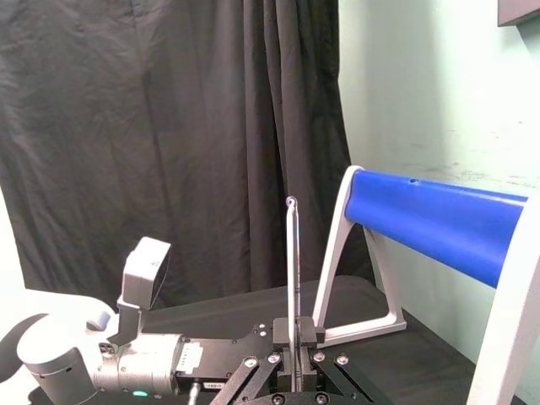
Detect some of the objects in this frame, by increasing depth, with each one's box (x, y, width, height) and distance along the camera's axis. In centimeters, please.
- blue and white rack: [313, 166, 227, 239]; 24.6 cm
- black curtain: [0, 0, 350, 306]; 114.2 cm

